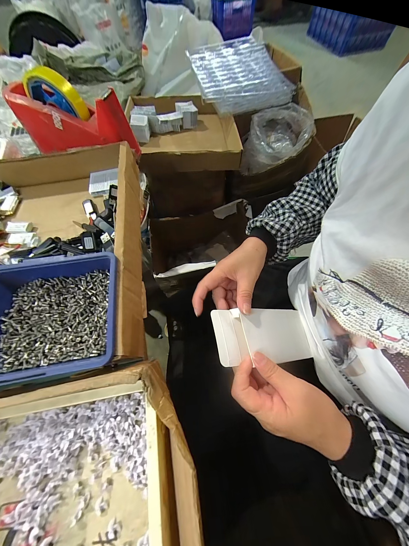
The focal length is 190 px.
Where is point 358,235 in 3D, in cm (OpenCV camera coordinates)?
(15.9, -3.9, 19.6)

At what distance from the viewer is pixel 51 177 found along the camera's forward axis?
1.144ft

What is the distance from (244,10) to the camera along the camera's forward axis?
159.4 centimetres

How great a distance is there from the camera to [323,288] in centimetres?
21.8

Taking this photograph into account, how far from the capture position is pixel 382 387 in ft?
0.581

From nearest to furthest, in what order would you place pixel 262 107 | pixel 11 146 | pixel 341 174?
pixel 341 174, pixel 11 146, pixel 262 107

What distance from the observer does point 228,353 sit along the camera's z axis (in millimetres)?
225

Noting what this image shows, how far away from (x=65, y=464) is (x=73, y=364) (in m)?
0.086

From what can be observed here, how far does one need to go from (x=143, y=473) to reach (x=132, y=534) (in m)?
0.039

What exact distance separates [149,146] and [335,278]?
69.6 cm

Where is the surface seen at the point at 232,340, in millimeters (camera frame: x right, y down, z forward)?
(35, 85, 238)

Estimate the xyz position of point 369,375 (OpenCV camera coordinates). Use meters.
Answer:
(0.161, 0.100, 0.186)

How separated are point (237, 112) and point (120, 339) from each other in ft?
2.482

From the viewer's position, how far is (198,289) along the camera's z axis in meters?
0.256

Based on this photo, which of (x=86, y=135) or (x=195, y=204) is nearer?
(x=86, y=135)

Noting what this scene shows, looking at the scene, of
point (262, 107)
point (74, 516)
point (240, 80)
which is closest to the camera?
point (74, 516)

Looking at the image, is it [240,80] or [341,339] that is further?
[240,80]

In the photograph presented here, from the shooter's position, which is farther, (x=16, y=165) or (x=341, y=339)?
(x=16, y=165)

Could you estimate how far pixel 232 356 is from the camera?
22.4 centimetres

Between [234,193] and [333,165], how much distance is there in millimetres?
578

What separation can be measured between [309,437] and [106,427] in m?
0.192

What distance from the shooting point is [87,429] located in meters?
0.185

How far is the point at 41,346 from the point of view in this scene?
0.200 m
